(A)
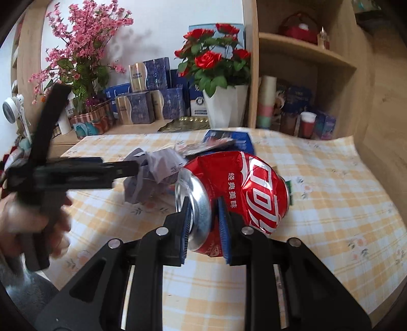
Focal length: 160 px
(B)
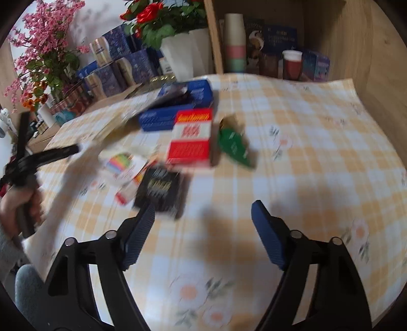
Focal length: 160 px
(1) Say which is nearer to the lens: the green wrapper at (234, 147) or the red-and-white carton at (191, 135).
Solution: the green wrapper
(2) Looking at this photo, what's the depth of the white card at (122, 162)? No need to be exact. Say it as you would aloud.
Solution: twenty-four centimetres
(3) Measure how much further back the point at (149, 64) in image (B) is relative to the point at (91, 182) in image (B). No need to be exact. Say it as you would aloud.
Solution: thirty-four centimetres
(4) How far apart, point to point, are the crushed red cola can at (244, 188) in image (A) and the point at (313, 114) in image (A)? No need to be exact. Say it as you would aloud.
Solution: fifty-seven centimetres
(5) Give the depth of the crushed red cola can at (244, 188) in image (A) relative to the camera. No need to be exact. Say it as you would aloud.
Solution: thirteen centimetres
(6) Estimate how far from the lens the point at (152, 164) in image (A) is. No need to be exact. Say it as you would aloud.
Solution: twenty-four centimetres
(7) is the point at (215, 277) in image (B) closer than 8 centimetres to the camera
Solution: no
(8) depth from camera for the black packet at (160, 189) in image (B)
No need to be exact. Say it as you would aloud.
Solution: eighteen centimetres
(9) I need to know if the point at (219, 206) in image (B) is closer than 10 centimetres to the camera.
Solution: no
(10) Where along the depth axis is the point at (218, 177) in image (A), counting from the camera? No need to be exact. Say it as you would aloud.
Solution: thirteen centimetres
